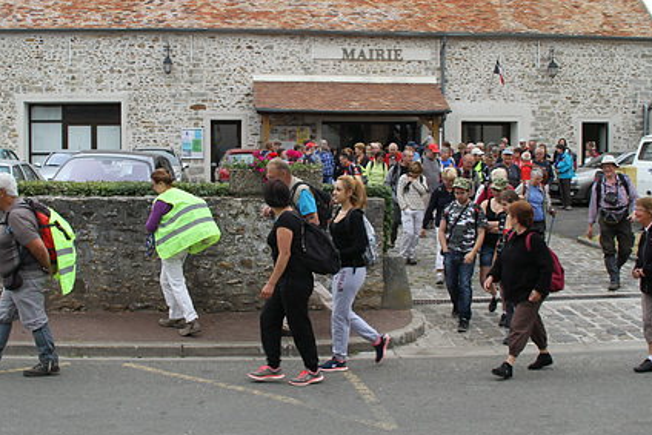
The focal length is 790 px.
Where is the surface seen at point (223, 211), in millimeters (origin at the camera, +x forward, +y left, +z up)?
(8643, 1125, 68)

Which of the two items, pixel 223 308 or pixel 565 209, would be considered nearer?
pixel 223 308

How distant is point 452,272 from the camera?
865cm

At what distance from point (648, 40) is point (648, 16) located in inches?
42.1

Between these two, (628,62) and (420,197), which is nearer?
(420,197)

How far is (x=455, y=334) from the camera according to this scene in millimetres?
8439

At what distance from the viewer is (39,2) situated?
74.8 feet

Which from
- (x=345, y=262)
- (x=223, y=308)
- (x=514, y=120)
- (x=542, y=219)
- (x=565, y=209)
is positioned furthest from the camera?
(x=514, y=120)

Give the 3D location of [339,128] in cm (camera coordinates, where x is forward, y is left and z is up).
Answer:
(2397, -39, 271)

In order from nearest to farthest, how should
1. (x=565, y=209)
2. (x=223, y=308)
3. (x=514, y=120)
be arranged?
1. (x=223, y=308)
2. (x=565, y=209)
3. (x=514, y=120)

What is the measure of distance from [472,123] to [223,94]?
794cm

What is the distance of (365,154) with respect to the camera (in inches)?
606

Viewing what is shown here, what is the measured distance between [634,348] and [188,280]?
4661mm

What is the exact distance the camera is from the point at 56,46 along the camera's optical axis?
22484mm

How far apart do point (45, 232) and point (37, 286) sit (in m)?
0.45

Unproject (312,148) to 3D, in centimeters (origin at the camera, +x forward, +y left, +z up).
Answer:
(1434, 24, 126)

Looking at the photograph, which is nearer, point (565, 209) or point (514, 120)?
point (565, 209)

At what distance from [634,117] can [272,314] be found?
2195cm

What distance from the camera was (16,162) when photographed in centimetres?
1371

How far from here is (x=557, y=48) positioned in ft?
80.8

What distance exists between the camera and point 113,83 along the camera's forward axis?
901 inches

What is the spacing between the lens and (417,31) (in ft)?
77.4

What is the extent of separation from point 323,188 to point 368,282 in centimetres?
132
